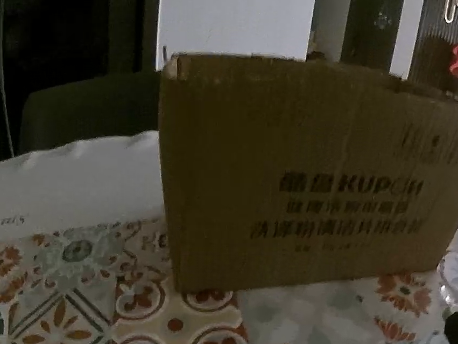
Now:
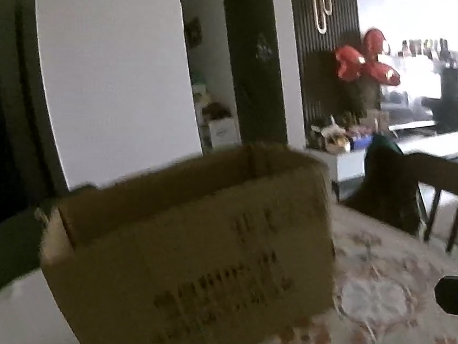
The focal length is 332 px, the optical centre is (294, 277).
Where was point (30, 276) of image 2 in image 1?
[98, 140]
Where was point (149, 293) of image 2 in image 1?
[282, 166]
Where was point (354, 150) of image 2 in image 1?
hidden
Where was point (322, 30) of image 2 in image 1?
[448, 20]
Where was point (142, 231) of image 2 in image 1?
[311, 90]
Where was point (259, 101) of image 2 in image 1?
[364, 65]
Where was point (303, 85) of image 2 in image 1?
[413, 65]
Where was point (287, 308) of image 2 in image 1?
[401, 252]
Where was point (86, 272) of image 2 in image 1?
[221, 109]
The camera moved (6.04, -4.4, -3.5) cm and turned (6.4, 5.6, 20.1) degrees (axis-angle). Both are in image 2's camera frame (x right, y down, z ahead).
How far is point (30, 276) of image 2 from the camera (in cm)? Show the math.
Match in image 1: (98, 140)
Lens distortion: too large to triangulate
Estimated depth ~ 47.5 cm
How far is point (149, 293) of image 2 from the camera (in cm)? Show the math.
Match in image 1: (282, 166)
Lens distortion: too large to triangulate
Estimated depth ~ 21.8 cm
